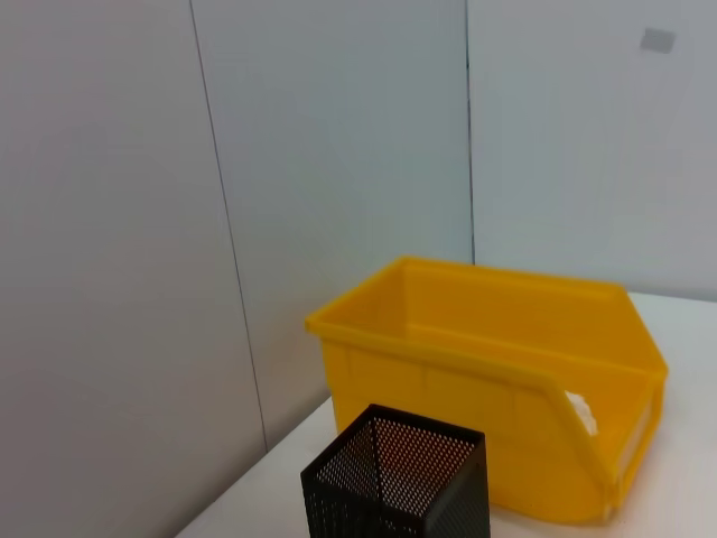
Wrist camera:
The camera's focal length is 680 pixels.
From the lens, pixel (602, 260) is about 31.1 inches away.
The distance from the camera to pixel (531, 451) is 16.8 inches.
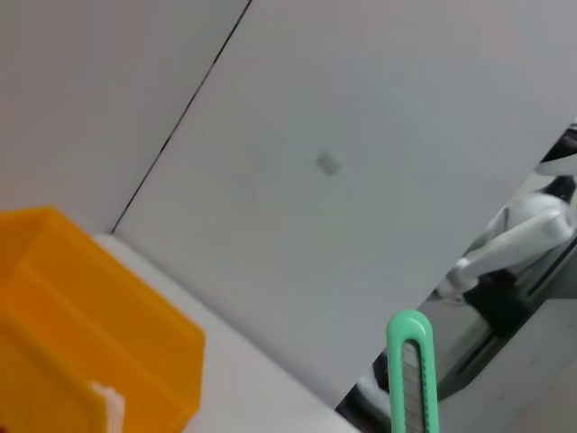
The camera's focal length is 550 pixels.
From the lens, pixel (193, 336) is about 18.4 inches away.
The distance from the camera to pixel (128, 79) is 23.4 inches.
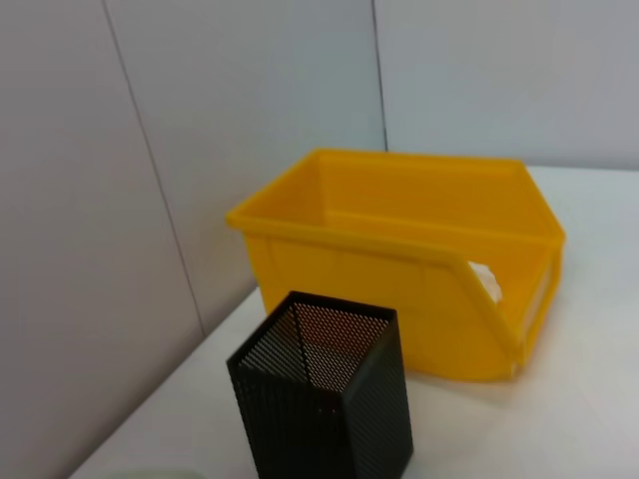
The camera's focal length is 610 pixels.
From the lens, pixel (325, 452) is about 12.7 inches away.
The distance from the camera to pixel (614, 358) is 17.3 inches.
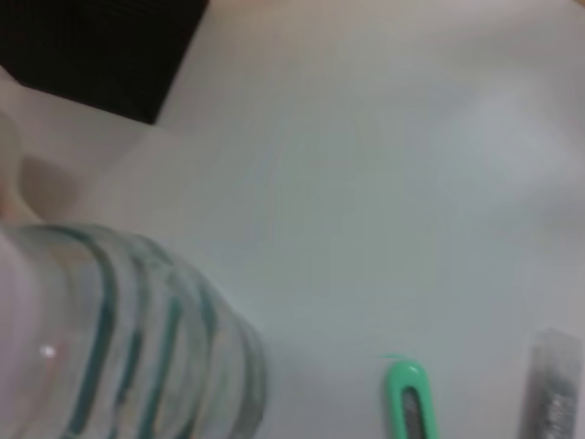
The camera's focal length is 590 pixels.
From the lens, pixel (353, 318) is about 9.3 inches away.
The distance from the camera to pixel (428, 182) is 9.9 inches.
